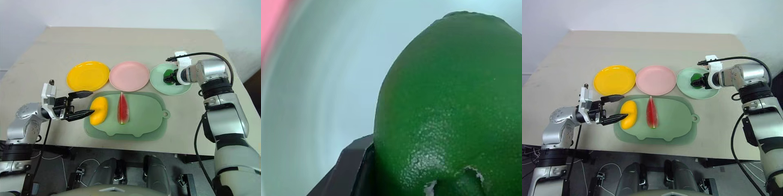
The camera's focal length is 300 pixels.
Has the spot at (309, 95) got more than 9 cm of space between it and the camera?

yes

Looking at this photo, is the spot at (336, 26) or the green fruit at (466, 139) farther from where the picture was taken?

the spot at (336, 26)

How far off is the spot at (344, 57) from whoever took this picture? Round it.

~15 cm

which one closer to camera, the spot at (339, 47) or the spot at (383, 155)?

the spot at (383, 155)

What's the length of the vector from the green fruit at (466, 139) to the spot at (336, 26)? Round it.

~10 cm

